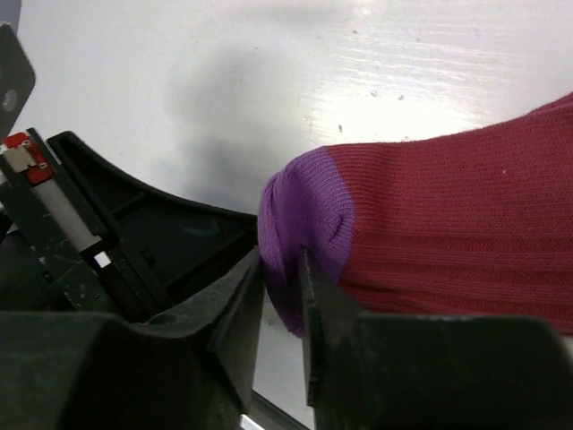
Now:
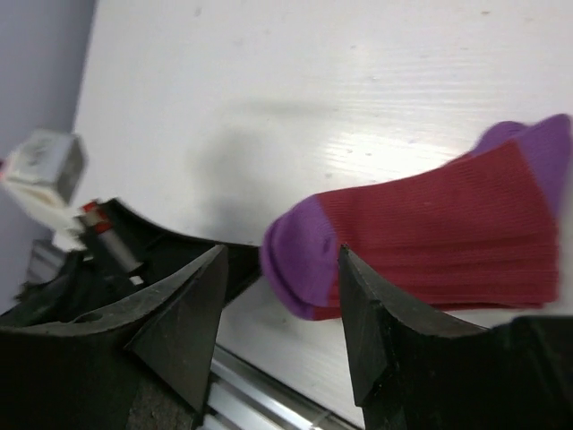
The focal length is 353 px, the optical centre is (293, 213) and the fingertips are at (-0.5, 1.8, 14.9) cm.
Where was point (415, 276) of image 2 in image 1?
[470, 281]
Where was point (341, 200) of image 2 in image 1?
[366, 158]
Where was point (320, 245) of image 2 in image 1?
[331, 224]
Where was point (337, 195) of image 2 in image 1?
[361, 151]
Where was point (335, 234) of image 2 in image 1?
[353, 209]
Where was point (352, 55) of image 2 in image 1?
out of view
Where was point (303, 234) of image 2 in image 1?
[307, 204]
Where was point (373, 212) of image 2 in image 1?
[413, 182]
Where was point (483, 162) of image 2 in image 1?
out of view
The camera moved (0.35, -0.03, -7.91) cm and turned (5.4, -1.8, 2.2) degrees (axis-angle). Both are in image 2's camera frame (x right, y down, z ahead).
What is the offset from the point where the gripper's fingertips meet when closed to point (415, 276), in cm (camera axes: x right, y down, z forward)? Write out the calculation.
Same point in image 1: (470, 281)
Lens distortion: small
Corrected for the turn = (470, 281) rotated by (-5.4, 1.8, -2.2) degrees = (492, 310)
Disparity in x = 492 - 415 = 77 px
Pixels from centre = 492 - 293 = 199 px
Depth = (focal length * move right - pixels from centre * move ahead) / disparity = (353 * 0.35 - 199 * (-7.91)) / 77 = (123.55 - (-1574.09)) / 77 = 1697.64 / 77 = 22.0 cm
Right of the camera = (x - centre x) * depth / focal length = (415 - 293) * 22.0 / 353 = 7.6 cm
Down from the camera = (y - centre y) * depth / focal length = (276 - 213) * 22.0 / 353 = 3.9 cm
From the fingertips = (right, down, depth) - fingertips = (7.6, 3.9, 22.0) - (-0.5, 1.8, 14.9) = (8.1, 2.1, 7.1) cm
Would the fingertips close on that exact spot? no
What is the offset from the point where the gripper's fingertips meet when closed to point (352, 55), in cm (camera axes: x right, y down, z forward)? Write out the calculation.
Same point in image 1: out of view, so can't triangulate
Estimated depth: about 26.6 cm
Right of the camera = (x - centre x) * depth / focal length = (352 - 293) * 26.6 / 353 = 4.4 cm
Down from the camera = (y - centre y) * depth / focal length = (55 - 213) * 26.6 / 353 = -11.9 cm
From the fingertips = (right, down, depth) - fingertips = (4.4, -11.9, 26.6) - (-0.5, 1.8, 14.9) = (4.9, -13.7, 11.7) cm
Would the fingertips close on that exact spot? no
